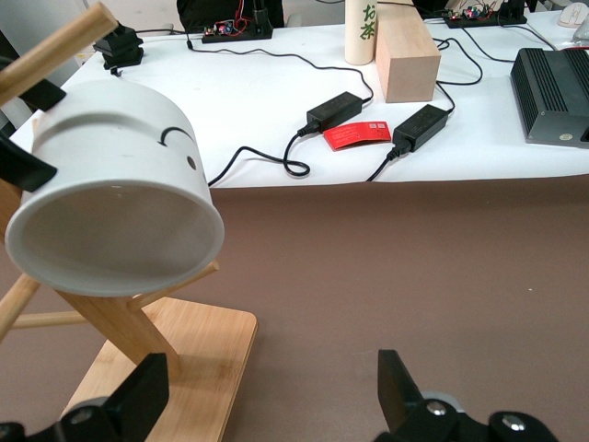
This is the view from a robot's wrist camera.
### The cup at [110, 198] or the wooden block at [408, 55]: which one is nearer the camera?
The cup is nearer the lens.

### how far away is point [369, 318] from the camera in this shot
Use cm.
I'd say 40.3 centimeters.

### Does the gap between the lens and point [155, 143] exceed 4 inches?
Yes

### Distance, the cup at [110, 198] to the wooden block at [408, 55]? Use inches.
Looks like 24.9 inches.

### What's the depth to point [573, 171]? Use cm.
About 55.5 centimeters from the camera.

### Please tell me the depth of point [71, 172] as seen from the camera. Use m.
That's 0.145 meters.

